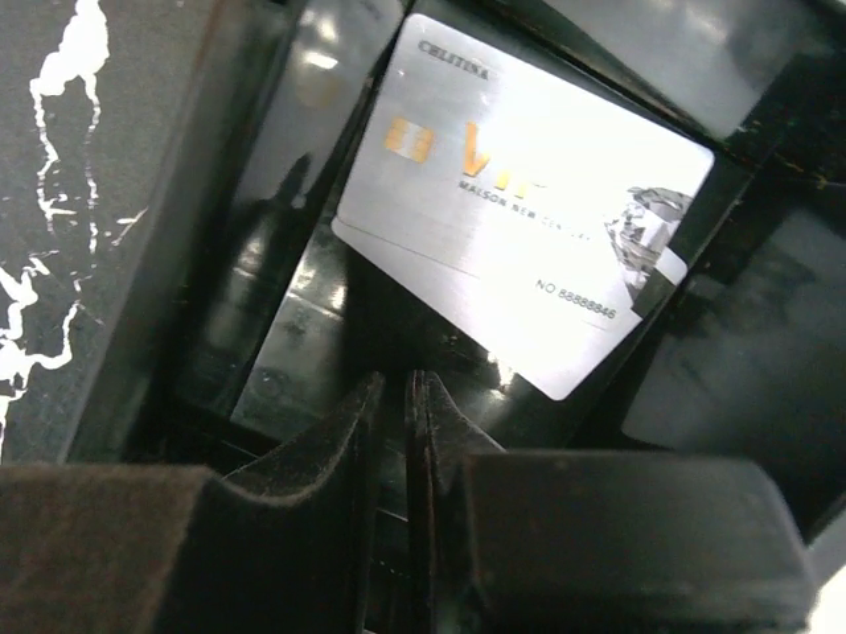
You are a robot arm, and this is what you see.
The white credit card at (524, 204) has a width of 9 cm.
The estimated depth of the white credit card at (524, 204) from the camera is 14 cm.
